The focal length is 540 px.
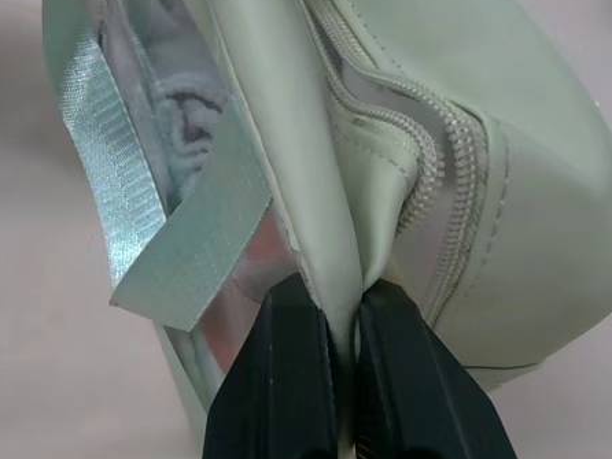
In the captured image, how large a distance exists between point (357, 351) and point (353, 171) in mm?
30

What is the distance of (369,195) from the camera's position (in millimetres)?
88

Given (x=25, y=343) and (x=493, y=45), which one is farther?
(x=25, y=343)

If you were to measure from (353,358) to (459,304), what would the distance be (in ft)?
0.10

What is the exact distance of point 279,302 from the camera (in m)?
0.08

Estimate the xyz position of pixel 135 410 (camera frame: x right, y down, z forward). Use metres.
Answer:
(-0.063, 0.066, 0.194)

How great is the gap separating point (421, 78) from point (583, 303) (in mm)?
58

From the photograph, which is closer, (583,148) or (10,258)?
(583,148)

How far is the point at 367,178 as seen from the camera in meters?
0.09

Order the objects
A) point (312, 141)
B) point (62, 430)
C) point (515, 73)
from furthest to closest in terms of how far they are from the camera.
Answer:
1. point (62, 430)
2. point (515, 73)
3. point (312, 141)

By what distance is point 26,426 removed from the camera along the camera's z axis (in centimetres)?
18.4

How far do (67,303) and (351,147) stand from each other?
6.40 inches

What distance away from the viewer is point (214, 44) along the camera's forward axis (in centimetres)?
9.3

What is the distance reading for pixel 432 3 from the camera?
0.378 feet

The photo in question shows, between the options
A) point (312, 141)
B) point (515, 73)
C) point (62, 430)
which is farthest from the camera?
point (62, 430)

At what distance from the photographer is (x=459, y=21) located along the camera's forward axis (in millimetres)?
114

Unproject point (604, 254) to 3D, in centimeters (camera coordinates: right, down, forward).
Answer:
(5.6, 0.5, 10.5)

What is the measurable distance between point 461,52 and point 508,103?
0.054ft

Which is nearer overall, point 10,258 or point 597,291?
point 597,291

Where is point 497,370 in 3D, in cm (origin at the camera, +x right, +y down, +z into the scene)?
(4.3, 3.2, 12.4)

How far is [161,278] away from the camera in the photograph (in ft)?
0.45

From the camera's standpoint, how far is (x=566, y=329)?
120 mm

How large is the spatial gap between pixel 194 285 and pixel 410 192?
2.52 inches
